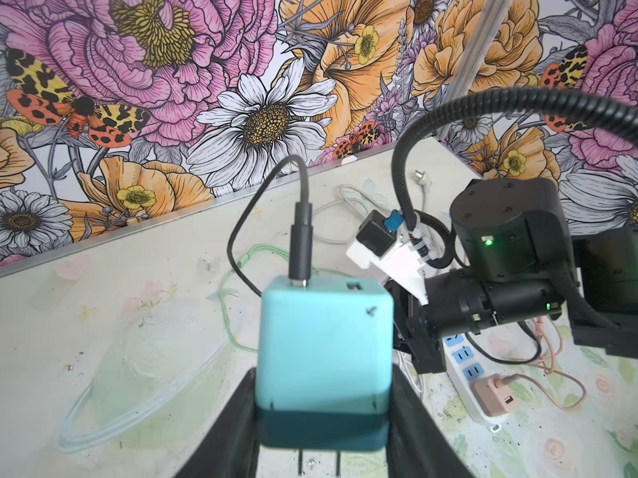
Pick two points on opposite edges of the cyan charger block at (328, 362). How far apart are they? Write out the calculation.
Physical size ≈ 3.9 cm
Edges: (258, 359), (391, 366)
Size in pixels = sqrt((391 - 258)^2 + (366 - 359)^2) = 133 px
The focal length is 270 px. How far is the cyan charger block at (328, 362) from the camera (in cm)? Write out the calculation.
Distance = focal length * physical size / size in pixels = 270 * 3.9 / 133 = 7.9 cm
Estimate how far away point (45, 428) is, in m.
0.348
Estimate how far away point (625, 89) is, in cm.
50.3
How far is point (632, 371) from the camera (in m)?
0.464
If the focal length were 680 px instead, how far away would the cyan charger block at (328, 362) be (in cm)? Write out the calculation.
Distance = focal length * physical size / size in pixels = 680 * 3.9 / 133 = 19.9 cm
